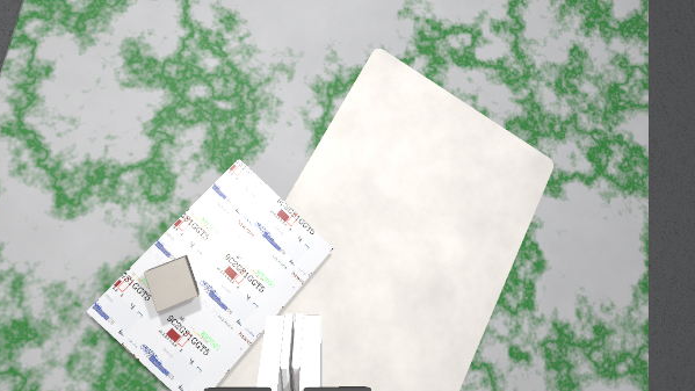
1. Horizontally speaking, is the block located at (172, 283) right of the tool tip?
No.
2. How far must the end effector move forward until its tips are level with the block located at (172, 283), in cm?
18.3 centimeters.
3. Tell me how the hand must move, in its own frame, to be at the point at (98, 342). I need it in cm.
Left 17.7 centimeters; down 22.4 centimeters; forward 17.8 centimeters.
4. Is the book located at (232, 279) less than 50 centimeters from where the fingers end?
Yes.
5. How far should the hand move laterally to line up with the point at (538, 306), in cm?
Right 22.1 centimeters.
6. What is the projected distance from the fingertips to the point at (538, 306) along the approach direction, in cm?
26.0 centimeters.
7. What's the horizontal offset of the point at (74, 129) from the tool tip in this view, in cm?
Left 21.0 centimeters.
